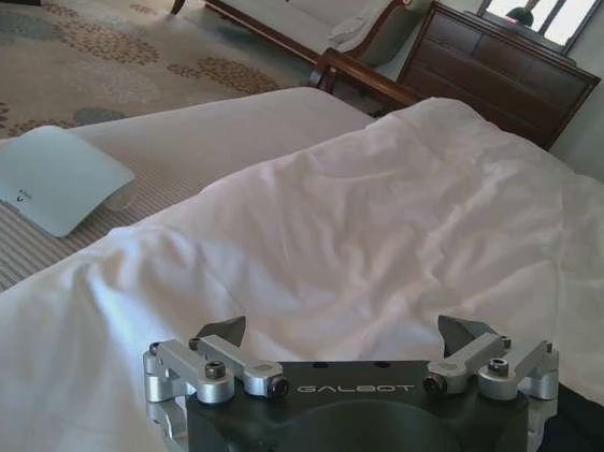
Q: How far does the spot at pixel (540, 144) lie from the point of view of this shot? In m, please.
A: 2.703 m.
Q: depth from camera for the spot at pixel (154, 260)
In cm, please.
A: 37.2 cm.
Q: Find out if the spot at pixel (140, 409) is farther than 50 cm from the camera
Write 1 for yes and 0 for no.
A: 0
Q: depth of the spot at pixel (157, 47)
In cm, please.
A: 267.5 cm.
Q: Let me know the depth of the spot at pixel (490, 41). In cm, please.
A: 264.4 cm.
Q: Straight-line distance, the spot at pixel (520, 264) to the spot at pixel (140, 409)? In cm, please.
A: 59.8 cm.
